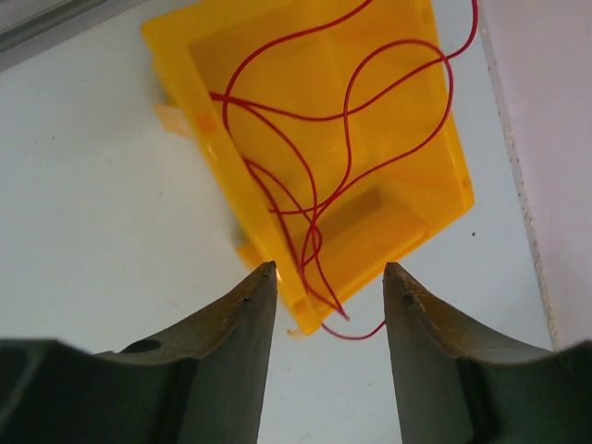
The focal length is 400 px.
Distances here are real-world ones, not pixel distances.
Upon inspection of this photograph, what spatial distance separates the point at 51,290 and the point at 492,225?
34.0 centimetres

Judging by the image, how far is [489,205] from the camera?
348mm

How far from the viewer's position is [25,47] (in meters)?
0.176

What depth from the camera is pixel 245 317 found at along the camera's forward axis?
96 mm

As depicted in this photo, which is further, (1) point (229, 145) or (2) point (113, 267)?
(2) point (113, 267)

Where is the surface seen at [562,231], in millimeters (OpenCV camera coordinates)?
(270, 10, 376)

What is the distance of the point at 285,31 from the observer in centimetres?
21.3

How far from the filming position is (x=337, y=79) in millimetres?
229

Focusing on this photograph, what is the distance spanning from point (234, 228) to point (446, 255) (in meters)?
0.195

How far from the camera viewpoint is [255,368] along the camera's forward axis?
0.358ft

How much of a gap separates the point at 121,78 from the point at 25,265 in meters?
0.098

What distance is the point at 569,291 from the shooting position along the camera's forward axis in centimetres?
42.4

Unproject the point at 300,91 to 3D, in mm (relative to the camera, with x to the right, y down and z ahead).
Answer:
(3, -74, 227)

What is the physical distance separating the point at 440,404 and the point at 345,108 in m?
0.196

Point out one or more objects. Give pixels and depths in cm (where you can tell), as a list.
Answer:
- orange bin (401, 222): 25.6 cm
- cables (311, 227)

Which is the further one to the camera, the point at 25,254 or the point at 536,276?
the point at 536,276

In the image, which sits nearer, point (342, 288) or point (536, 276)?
point (342, 288)

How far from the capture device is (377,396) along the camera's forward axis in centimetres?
33.8
